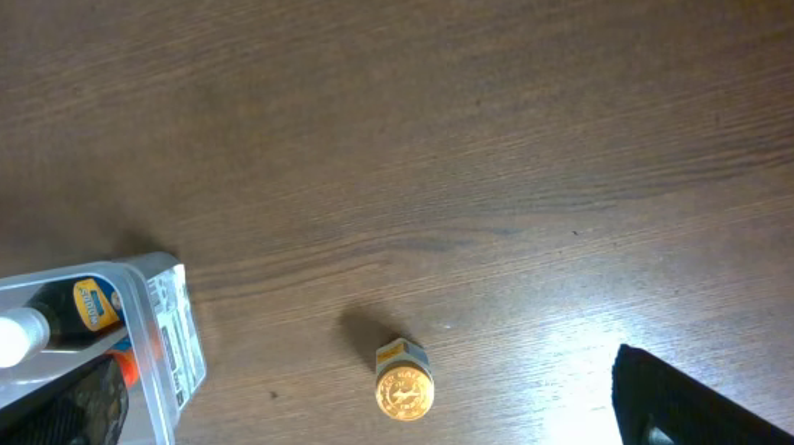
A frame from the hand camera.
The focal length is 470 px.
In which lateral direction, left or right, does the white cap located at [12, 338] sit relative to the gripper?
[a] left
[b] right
a
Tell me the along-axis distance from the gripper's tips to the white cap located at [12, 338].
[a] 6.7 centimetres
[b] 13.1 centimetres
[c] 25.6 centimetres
b
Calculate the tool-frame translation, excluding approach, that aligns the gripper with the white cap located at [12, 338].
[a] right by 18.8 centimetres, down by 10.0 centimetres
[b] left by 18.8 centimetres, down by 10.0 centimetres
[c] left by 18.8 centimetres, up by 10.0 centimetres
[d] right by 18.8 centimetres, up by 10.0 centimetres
b
